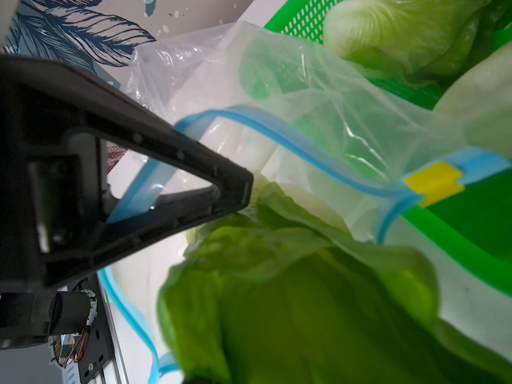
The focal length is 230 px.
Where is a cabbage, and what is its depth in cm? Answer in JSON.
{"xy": [402, 29], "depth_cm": 23.1}
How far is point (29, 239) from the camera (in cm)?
6.7
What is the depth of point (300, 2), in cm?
30.9
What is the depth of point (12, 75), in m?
0.053
